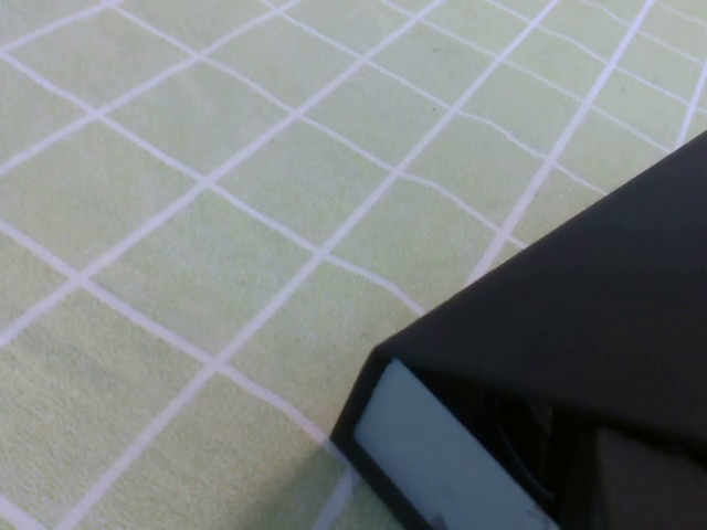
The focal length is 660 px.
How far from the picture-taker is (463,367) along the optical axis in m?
0.101

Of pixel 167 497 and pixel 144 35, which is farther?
pixel 144 35

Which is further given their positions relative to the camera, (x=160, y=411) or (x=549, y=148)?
(x=549, y=148)

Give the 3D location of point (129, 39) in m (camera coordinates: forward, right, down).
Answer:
(0.226, -0.074, -0.079)

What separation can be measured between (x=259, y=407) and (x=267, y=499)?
0.067 feet

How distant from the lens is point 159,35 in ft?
0.758

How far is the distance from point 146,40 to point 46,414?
0.141 m

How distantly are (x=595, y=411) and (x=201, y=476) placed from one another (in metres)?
0.079

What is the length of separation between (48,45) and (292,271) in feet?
0.374

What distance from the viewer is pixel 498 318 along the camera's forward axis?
0.354ft

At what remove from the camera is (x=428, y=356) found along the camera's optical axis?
106 mm

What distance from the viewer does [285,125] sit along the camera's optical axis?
0.216 m

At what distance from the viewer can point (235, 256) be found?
17.6cm

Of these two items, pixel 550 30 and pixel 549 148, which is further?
pixel 550 30

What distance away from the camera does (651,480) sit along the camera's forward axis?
81 millimetres

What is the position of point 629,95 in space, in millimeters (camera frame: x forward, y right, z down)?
(283, 118, -75)

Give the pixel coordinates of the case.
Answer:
[574,366]

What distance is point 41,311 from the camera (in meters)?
0.152
